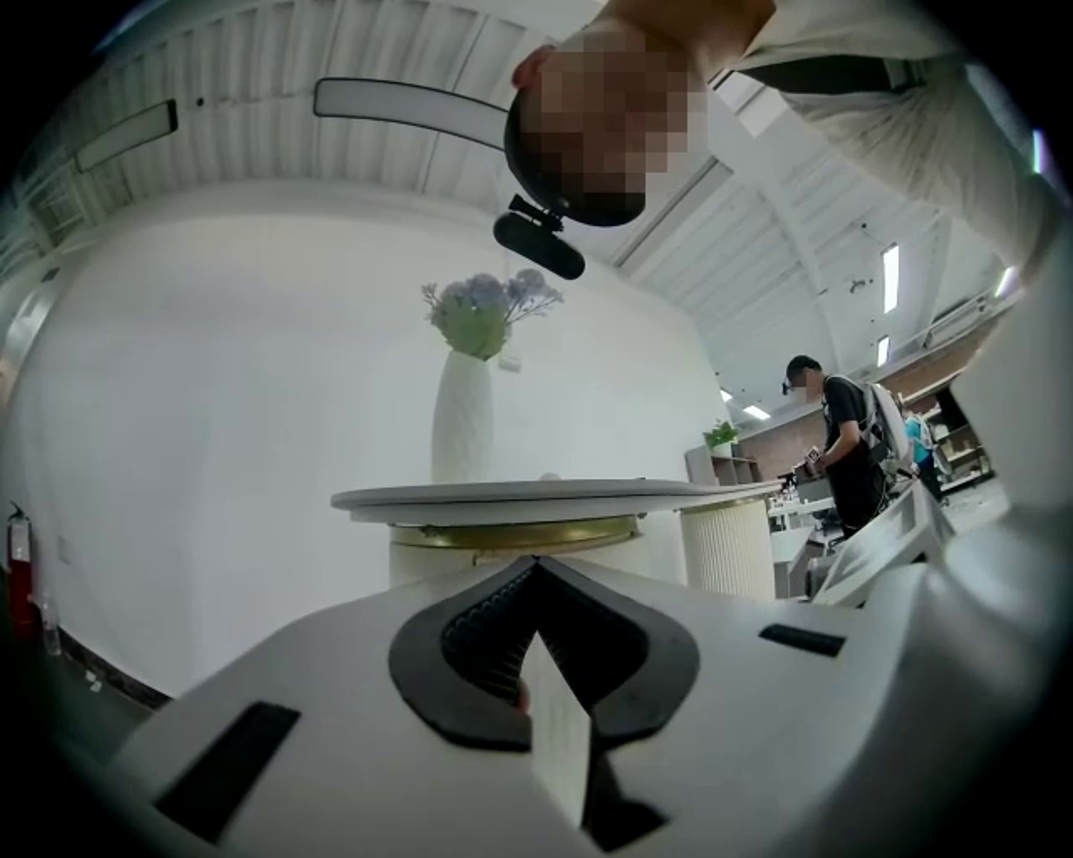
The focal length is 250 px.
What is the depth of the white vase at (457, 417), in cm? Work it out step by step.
True size ≈ 6.9 cm
Edges: (433, 417), (493, 417)
Size in pixels = 493 - 433 = 60 px
Distance from the camera = focal length × true size / size in pixels = 250 × 6.9 / 60 = 28.8 cm
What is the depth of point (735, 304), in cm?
212.3
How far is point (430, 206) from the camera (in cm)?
105.4
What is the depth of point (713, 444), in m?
1.466
